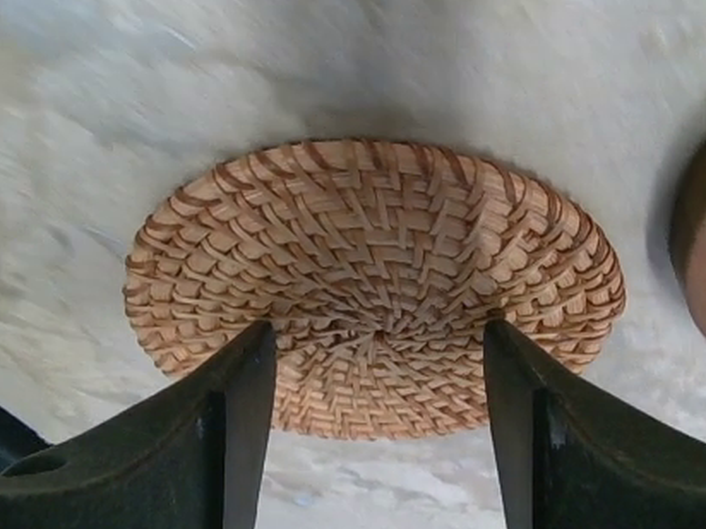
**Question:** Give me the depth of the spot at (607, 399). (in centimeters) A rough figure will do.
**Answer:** 10

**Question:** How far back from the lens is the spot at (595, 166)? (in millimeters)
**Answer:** 117

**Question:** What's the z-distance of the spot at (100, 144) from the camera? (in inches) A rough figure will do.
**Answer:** 5

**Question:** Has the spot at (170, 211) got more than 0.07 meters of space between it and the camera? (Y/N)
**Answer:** Y

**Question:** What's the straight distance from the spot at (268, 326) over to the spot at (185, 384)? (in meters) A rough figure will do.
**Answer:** 0.04

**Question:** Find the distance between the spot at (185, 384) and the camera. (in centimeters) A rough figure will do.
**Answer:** 11

